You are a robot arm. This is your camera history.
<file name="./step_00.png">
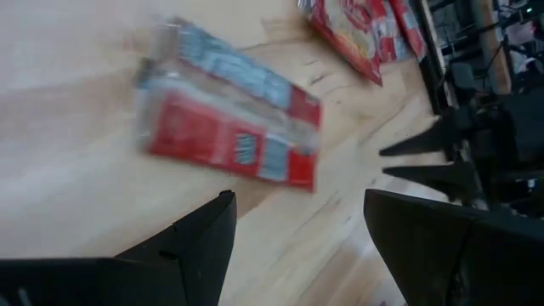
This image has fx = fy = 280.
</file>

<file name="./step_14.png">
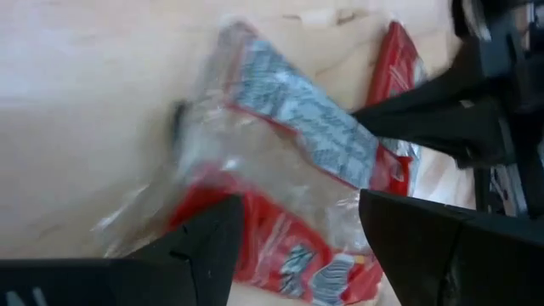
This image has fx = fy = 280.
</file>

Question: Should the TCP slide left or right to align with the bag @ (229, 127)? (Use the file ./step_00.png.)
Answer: For the bag @ (229, 127), it's left.

